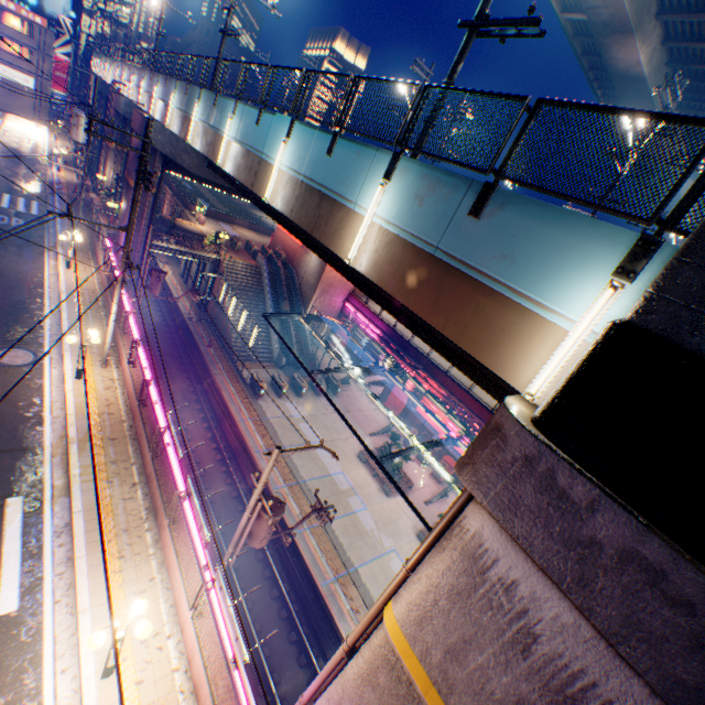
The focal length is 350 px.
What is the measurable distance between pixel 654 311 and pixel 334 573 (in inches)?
759

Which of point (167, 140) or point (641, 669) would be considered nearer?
point (641, 669)

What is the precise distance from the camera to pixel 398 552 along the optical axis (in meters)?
21.2

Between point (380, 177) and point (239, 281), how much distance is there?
29.4m

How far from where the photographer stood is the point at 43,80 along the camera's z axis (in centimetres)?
5028

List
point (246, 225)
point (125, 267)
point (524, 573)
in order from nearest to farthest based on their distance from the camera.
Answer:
point (524, 573), point (125, 267), point (246, 225)

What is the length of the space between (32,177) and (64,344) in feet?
90.9

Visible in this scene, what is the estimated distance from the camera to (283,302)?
3703 cm

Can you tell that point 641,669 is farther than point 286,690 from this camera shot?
No

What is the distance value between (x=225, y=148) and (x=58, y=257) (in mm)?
15152

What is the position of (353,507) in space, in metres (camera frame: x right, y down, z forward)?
(0.04, 9.97, 22.70)

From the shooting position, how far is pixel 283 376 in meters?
32.6

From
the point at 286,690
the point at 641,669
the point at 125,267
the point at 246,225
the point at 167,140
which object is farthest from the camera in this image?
the point at 246,225

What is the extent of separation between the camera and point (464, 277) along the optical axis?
6203mm

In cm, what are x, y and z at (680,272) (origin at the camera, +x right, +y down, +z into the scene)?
(340, -83, 366)

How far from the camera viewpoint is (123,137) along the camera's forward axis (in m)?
33.2

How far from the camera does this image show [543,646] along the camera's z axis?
4.31 meters

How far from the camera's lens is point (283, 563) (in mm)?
19141

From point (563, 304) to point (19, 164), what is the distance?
156ft

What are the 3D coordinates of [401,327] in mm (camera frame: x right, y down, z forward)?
(5610, -2837, 40344)

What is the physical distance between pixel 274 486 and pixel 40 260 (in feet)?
63.2

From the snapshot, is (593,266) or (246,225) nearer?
(593,266)

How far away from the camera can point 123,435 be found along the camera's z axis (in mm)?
12812
